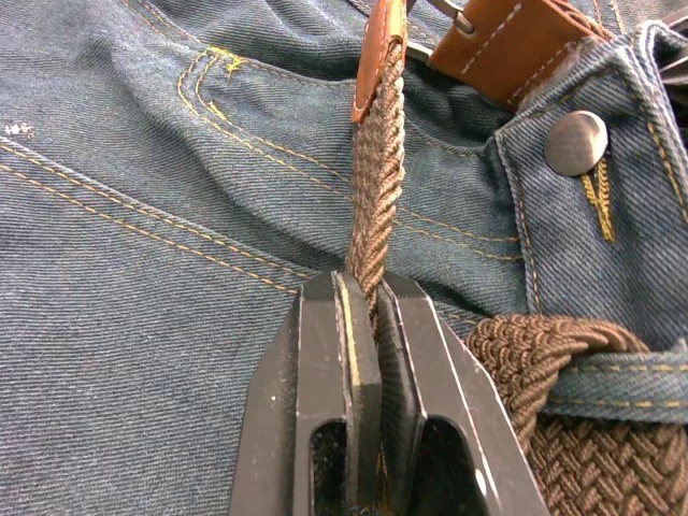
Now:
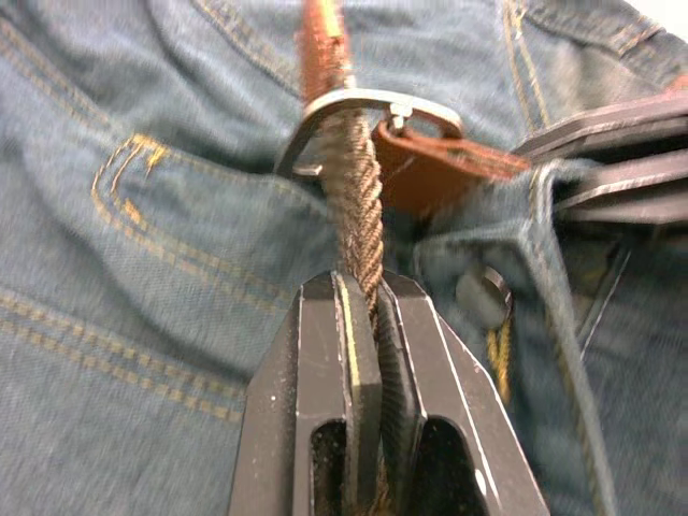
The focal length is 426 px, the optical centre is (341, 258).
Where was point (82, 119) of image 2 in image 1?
[160, 31]
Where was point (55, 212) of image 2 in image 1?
[141, 113]
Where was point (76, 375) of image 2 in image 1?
[172, 259]
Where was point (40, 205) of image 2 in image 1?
[126, 107]
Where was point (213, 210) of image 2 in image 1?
[296, 110]
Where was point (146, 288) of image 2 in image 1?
[238, 176]
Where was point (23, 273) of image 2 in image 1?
[115, 168]
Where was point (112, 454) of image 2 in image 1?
[211, 329]
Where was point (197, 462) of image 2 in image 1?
hidden
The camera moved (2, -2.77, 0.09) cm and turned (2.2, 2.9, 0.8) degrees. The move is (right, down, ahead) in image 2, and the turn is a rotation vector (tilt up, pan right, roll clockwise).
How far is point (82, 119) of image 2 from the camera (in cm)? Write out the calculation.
In image 1: (160, 31)
Lens distortion: small
Corrected for the turn = (160, 31) rotated by (-2.2, -2.9, -0.8) degrees = (135, 49)
Disparity in y = 49 - 119 = -70 px
Pixels from centre = 49 - 258 = -209 px
Depth = (focal length · move down - pixels from centre · move ahead) / disparity = (426 · (-2.77) - (-209) · 0.09) / (-70) = (-1180.02 - (-18.81)) / (-70) = -1161.21 / (-70) = 16.6 cm
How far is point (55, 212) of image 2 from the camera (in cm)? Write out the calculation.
In image 1: (141, 113)
Lens distortion: small
Corrected for the turn = (141, 113) rotated by (-2.2, -2.9, -0.8) degrees = (115, 131)
Disparity in y = 131 - 212 = -81 px
Pixels from centre = 131 - 258 = -127 px
Depth = (focal length · move down - pixels from centre · move ahead) / disparity = (426 · (-2.77) - (-127) · 0.09) / (-81) = (-1180.02 - (-11.43)) / (-81) = -1168.59 / (-81) = 14.4 cm
